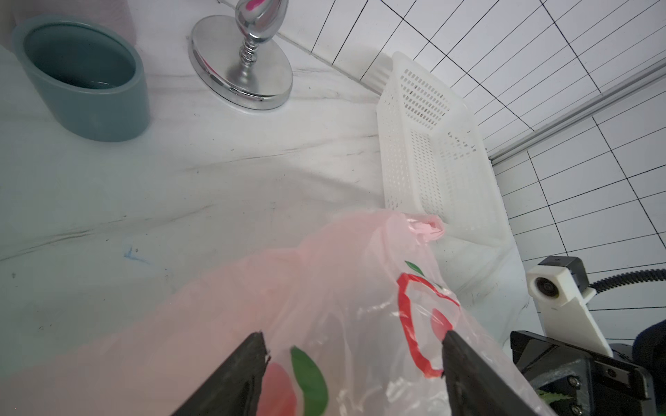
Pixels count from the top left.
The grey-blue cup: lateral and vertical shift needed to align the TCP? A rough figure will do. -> Left: 24 centimeters / up: 10 centimeters
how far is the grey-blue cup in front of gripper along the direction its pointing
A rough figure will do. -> About 18 centimeters
